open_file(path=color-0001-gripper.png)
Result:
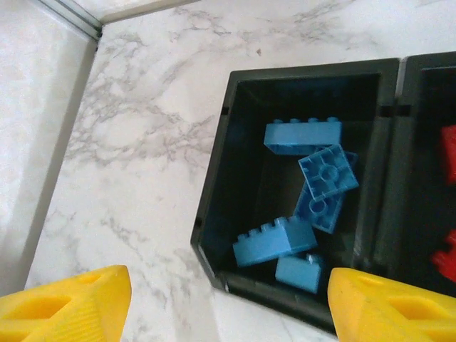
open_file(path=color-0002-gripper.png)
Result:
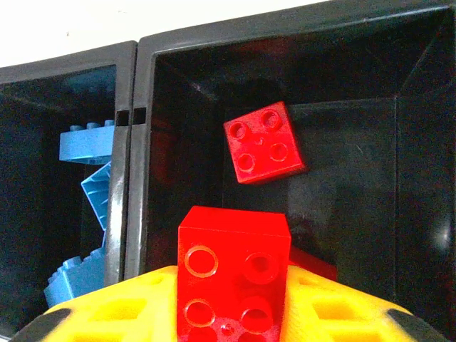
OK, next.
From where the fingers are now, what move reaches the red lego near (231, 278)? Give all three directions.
0.1 centimeters to the right, 1.3 centimeters up, 1.2 centimeters back.

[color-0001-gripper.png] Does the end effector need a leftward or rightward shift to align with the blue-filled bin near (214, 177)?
Left.

